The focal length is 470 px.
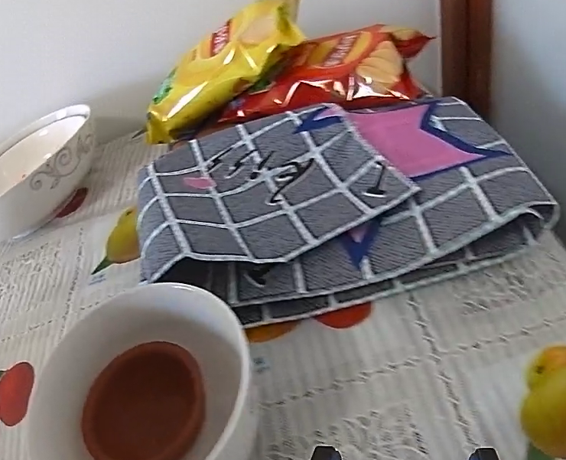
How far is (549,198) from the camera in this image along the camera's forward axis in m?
0.23

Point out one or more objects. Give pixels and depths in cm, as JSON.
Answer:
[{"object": "larger bowl", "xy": [144, 410], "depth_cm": 21.3}]

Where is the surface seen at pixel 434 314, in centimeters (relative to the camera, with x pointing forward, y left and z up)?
(25.3, -8.5, -4.7)

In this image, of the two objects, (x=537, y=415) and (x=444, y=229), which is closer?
(x=537, y=415)

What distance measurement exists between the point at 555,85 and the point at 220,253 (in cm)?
37.8

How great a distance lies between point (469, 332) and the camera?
0.24 m

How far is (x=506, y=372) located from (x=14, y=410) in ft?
1.06

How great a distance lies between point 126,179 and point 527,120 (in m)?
0.44

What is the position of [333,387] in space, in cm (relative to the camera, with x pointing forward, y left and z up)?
(23.3, -2.5, -8.1)

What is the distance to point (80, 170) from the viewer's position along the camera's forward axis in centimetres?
45.0

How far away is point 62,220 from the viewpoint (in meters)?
0.45

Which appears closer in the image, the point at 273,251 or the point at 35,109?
the point at 273,251

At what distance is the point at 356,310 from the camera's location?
0.27m

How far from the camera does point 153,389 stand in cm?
22.0

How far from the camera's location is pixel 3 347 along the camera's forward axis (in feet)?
1.10

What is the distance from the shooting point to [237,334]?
7.90 inches

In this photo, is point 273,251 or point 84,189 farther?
point 84,189

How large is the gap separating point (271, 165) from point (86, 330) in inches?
6.79
